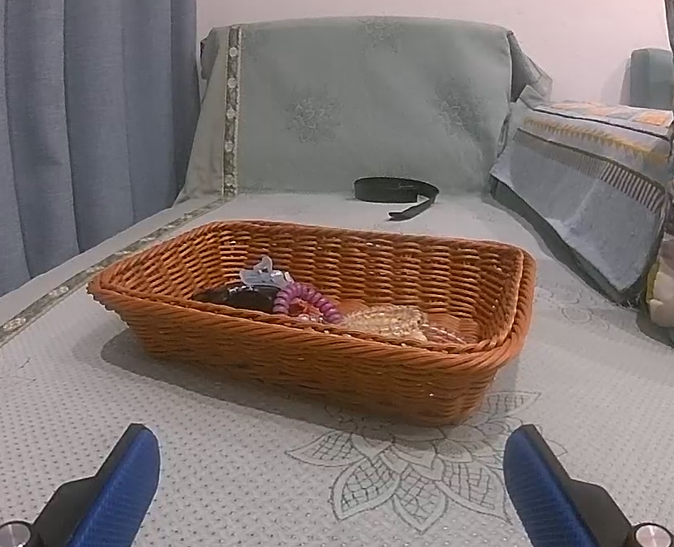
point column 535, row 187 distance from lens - 87.8 cm
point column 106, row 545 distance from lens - 7.5 cm
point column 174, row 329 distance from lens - 30.9 cm
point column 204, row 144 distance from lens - 120.0 cm
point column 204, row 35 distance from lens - 131.1 cm
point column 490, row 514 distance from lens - 20.6 cm
